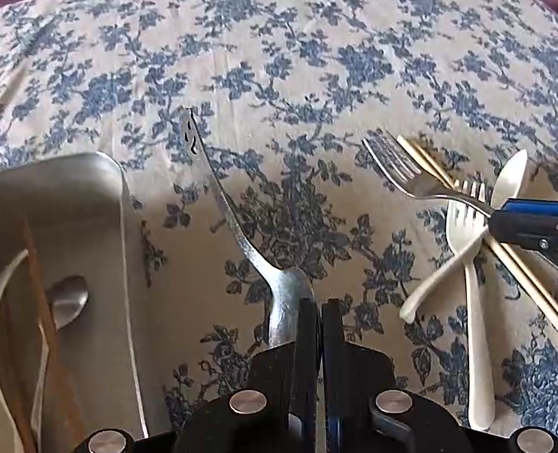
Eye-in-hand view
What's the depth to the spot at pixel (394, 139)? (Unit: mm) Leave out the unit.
321
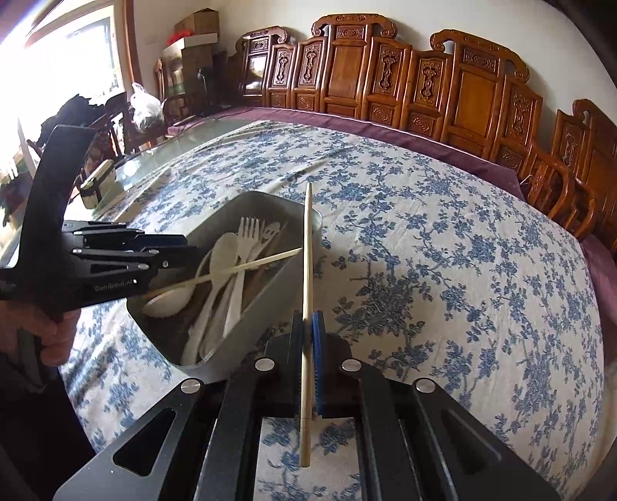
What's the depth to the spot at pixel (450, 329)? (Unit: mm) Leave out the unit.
211
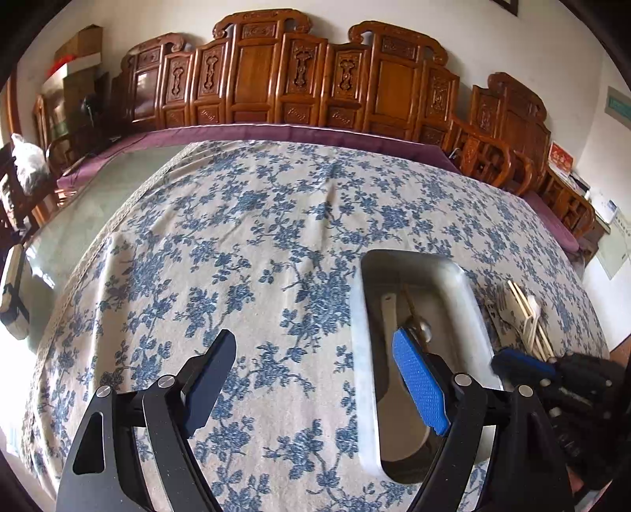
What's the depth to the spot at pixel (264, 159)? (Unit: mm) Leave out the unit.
472
